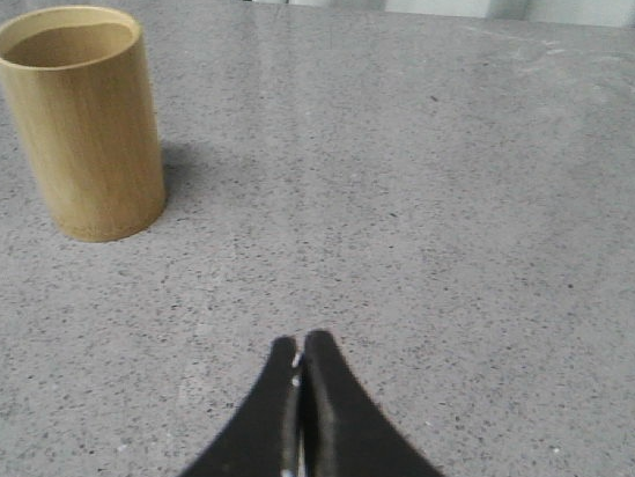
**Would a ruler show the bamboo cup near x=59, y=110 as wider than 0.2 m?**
No.

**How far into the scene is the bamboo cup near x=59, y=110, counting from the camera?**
Around 30.7 cm.

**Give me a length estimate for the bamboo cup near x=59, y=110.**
Around 14.4 cm.

